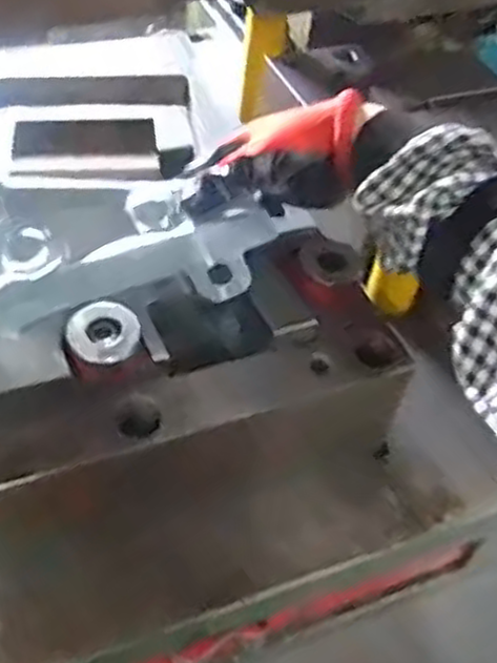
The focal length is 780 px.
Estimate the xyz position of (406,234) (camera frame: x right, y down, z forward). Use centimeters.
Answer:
(8.3, -5.3, 42.0)

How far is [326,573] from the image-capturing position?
21.61 inches

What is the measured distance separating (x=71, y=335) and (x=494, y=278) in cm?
23.2

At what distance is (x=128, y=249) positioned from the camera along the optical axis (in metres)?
0.50

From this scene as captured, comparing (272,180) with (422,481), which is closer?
(272,180)

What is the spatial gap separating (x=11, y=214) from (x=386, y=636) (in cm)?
47.0

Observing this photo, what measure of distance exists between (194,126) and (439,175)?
520mm

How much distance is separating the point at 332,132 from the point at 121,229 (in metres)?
0.15

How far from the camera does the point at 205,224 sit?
1.707 feet

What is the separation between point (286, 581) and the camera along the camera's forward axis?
54.0 centimetres

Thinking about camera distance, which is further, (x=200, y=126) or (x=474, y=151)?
(x=200, y=126)

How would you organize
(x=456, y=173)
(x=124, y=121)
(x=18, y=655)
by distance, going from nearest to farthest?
(x=456, y=173) → (x=18, y=655) → (x=124, y=121)

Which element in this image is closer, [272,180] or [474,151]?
[474,151]

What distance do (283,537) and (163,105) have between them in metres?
0.54

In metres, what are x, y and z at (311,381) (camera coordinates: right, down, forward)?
(0.039, 0.030, 0.508)

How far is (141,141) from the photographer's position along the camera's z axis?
874mm

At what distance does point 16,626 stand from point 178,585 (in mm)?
103

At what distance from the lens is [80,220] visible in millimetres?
497

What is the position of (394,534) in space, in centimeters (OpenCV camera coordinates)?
(9.6, 13.2, 55.5)

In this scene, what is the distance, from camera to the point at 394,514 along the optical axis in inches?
21.90

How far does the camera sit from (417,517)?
55.9 centimetres

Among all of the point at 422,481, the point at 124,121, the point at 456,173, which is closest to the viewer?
the point at 456,173

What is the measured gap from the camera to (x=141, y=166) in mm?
843
